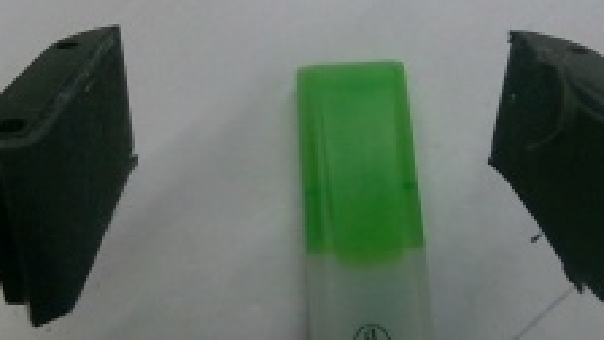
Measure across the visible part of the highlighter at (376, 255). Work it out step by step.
True size ≈ 2.3 cm
Opposite edges: (304, 260), (423, 253)
Apparent size = √((423 − 304)² + (260 − 253)²) = 119 px
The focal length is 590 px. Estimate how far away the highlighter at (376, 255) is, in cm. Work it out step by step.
Depth = focal length × true size ÷ apparent size = 590 × 2.3 ÷ 119 = 11.4 cm
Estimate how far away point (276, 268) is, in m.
0.13
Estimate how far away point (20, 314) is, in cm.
12.6
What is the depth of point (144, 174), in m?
0.13
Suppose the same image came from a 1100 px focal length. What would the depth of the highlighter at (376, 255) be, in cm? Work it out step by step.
Depth = focal length × true size ÷ apparent size = 1100 × 2.3 ÷ 119 = 21.3 cm
